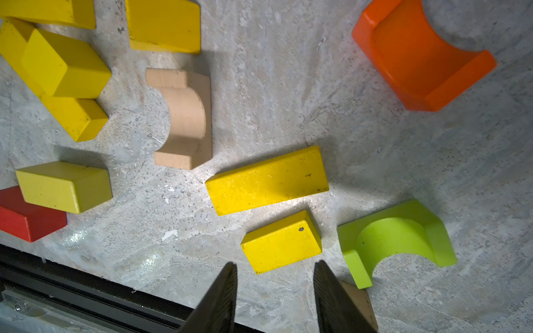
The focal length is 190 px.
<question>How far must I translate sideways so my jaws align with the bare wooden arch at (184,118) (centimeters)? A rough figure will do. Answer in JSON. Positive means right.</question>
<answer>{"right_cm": -6}</answer>
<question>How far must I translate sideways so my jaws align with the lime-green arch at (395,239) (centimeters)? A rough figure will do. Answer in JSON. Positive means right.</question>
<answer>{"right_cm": 9}</answer>
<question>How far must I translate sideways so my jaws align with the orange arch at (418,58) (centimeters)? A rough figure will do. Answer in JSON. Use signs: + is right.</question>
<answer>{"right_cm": 8}</answer>
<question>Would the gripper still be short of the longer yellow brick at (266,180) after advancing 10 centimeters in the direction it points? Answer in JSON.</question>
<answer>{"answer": false}</answer>
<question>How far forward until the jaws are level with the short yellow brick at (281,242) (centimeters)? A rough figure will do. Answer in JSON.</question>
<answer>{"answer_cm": 5}</answer>
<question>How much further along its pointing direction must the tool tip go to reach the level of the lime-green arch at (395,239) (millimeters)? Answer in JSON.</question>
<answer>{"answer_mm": 37}</answer>
